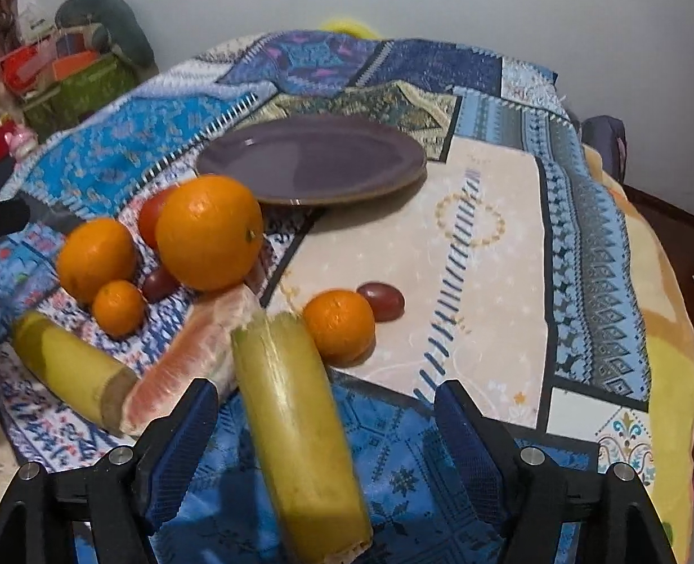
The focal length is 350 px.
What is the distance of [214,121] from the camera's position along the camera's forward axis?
348 mm

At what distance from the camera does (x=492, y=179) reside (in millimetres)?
274

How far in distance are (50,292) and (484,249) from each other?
0.325 m

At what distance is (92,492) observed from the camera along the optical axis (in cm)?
5.0

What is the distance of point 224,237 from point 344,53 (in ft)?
1.632

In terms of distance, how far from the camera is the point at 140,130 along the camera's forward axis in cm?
33.1

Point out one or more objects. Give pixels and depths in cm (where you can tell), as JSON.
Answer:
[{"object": "grapefruit wedge", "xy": [188, 371]}, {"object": "cloth-covered table", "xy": [504, 241], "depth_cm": 22.8}, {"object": "purple plate", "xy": [311, 159], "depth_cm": 29.4}]

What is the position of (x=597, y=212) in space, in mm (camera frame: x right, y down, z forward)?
(222, -64, 246)

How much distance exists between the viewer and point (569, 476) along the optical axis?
64 millimetres

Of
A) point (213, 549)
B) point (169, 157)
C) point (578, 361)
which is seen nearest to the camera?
point (213, 549)

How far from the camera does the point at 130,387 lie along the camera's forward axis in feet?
0.468

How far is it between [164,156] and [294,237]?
197 millimetres

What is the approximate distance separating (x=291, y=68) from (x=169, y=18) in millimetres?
1203

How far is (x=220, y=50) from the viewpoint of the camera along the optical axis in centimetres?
47.9

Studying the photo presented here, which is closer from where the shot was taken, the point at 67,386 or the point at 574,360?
the point at 67,386

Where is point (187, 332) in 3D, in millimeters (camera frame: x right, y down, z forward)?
(-83, 26, 167)

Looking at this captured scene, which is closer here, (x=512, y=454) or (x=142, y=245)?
(x=512, y=454)

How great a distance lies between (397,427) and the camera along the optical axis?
0.151 m
